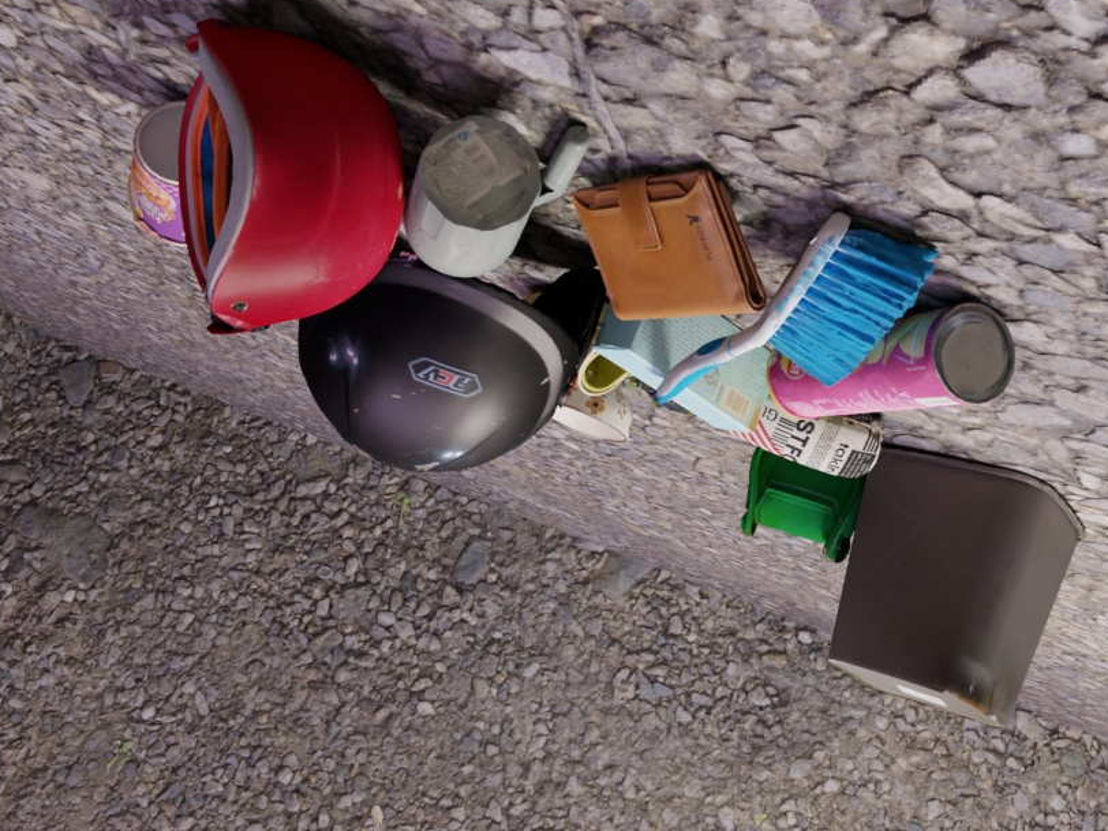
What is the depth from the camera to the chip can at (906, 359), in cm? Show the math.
Edge pixels: (768, 372), (1014, 350)
Actual size across the line of sight ≈ 18.3 cm
Apparent size = √((1014 - 768)² + (372 - 350)²) = 247 px
Focal length ≈ 1250 px
Depth = focal length · actual size / apparent size = 1250 · 18.3 / 247 = 92.6 cm
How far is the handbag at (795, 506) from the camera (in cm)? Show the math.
Edge pixels: (747, 491), (856, 522)
Actual size across the line of sight ≈ 12.1 cm
Apparent size = √((856 - 747)² + (522 - 491)²) = 113 px
Depth = focal length · actual size / apparent size = 1250 · 12.1 / 113 = 133.8 cm
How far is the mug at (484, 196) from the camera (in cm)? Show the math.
Edge pixels: (579, 122), (446, 275)
Actual size across the line of sight ≈ 13.7 cm
Apparent size = √((579 - 446)² + (275 - 122)²) = 203 px
Depth = focal length · actual size / apparent size = 1250 · 13.7 / 203 = 84.4 cm
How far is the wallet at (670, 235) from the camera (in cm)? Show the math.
Edge pixels: (573, 194), (764, 305)
Actual size across the line of sight ≈ 15.2 cm
Apparent size = √((764 - 573)² + (305 - 194)²) = 221 px
Depth = focal length · actual size / apparent size = 1250 · 15.2 / 221 = 86.0 cm
